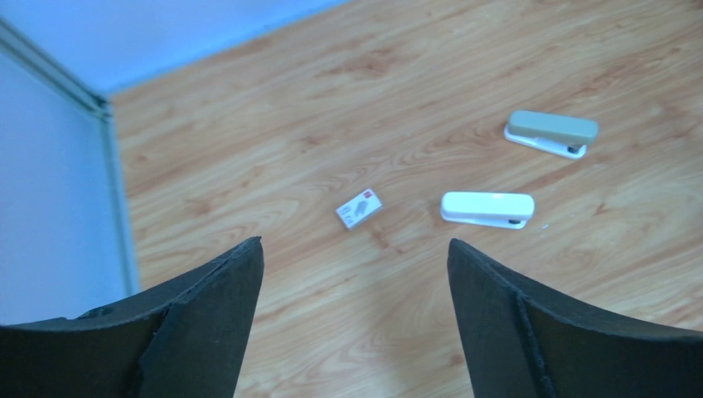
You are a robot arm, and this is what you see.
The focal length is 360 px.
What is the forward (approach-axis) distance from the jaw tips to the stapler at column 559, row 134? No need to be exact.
About 27 cm.
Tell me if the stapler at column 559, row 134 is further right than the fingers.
yes
